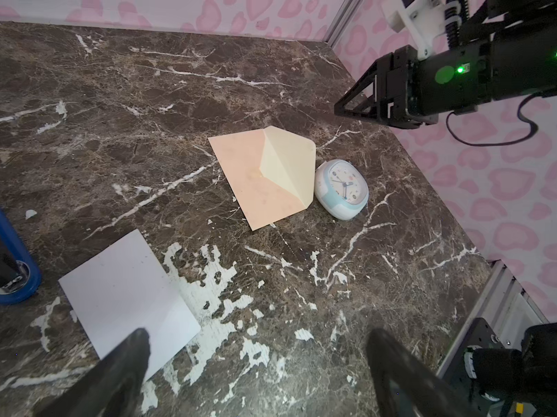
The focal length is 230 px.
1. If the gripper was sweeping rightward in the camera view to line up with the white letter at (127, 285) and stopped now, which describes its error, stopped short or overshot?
Overshot
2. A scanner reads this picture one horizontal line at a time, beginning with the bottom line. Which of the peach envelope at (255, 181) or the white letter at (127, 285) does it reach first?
The white letter
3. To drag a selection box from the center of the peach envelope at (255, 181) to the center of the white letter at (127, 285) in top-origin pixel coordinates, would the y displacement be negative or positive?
Positive
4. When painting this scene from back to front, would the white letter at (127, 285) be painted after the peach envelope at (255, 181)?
Yes
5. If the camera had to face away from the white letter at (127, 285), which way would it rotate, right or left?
Right
